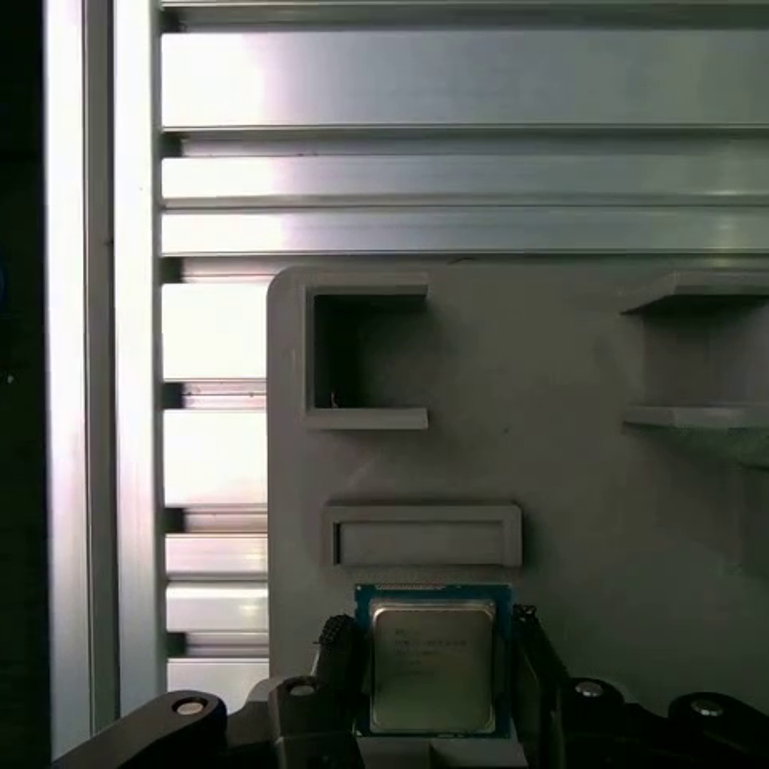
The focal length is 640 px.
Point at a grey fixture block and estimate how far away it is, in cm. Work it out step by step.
Location: (366, 535)
Edges: (326, 535), (521, 535)
Span in the image = 521 - 326 = 195 px
Real span ≈ 5.7 cm
Distance = focal length * real span / span in the image = 640 * 5.7 / 195 = 18.7 cm
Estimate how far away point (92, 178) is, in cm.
20.4
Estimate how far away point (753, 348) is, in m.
0.169
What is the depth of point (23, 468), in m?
1.077
